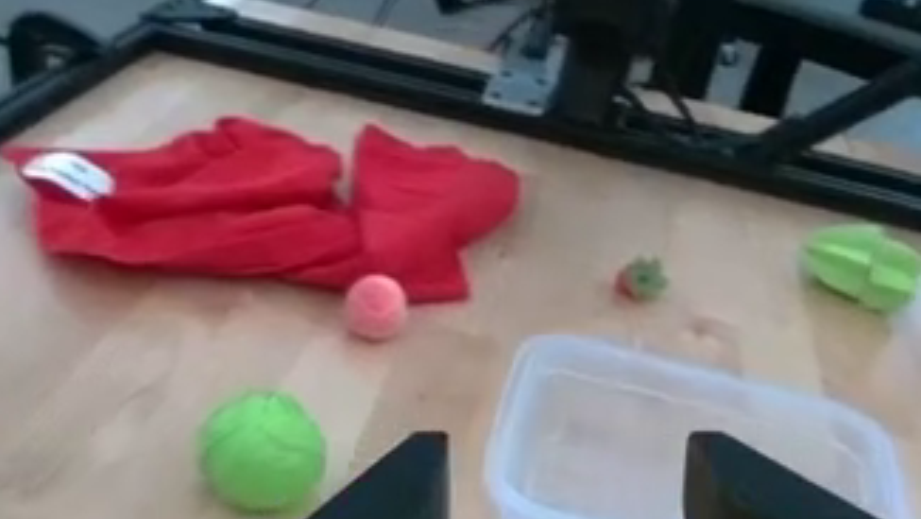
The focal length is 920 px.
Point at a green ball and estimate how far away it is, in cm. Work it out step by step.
Location: (264, 452)
Opposite edges: (196, 452), (327, 452)
Apparent size = 327 - 196 = 131 px
Real size ≈ 5.3 cm
Distance from the camera = focal length × real size / apparent size = 920 × 5.3 / 131 = 37.2 cm
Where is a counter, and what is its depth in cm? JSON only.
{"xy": [4, 355], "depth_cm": 43.6}
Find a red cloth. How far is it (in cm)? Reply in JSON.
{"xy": [259, 205], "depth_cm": 54.6}
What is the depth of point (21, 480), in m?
0.378
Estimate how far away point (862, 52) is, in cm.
97.1
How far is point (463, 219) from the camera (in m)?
0.573
